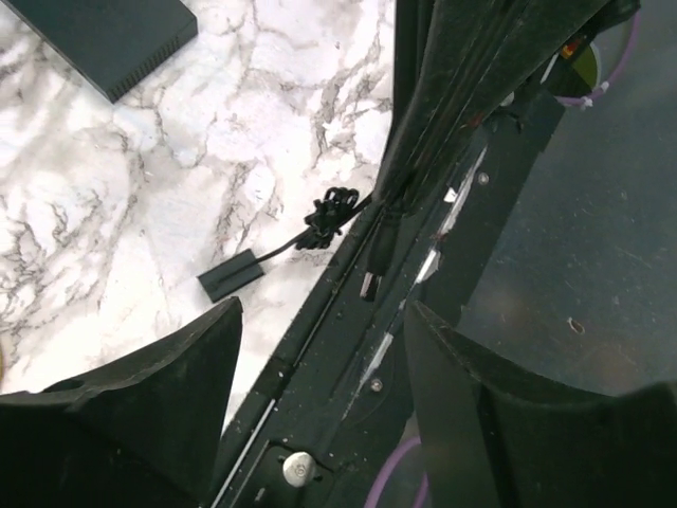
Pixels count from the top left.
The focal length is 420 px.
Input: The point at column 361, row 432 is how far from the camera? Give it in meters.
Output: About 0.387 meters
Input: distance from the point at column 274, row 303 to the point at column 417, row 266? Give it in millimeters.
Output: About 146 millimeters
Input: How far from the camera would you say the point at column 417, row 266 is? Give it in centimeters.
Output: About 41.5 centimeters
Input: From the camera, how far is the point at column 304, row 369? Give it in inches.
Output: About 15.0 inches
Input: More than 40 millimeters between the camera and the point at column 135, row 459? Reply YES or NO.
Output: YES
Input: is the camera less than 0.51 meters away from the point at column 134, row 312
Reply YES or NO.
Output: YES
